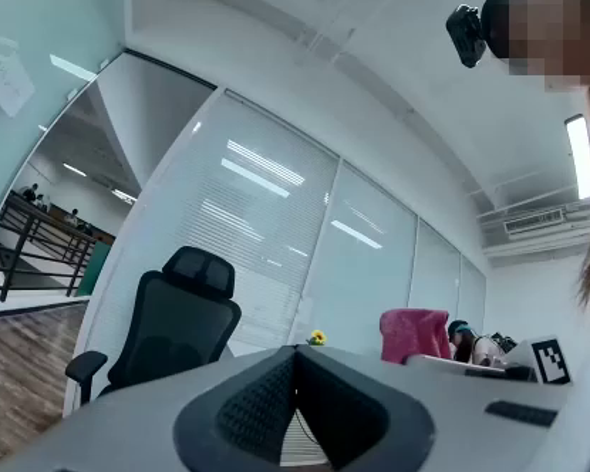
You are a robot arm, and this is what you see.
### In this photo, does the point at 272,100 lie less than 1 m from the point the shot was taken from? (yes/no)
no

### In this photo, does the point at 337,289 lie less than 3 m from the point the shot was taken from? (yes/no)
yes

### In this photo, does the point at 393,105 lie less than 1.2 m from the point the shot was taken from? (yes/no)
no

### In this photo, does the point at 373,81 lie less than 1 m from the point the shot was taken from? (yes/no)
no

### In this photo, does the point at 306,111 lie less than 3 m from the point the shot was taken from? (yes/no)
yes

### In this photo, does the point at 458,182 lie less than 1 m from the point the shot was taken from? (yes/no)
no

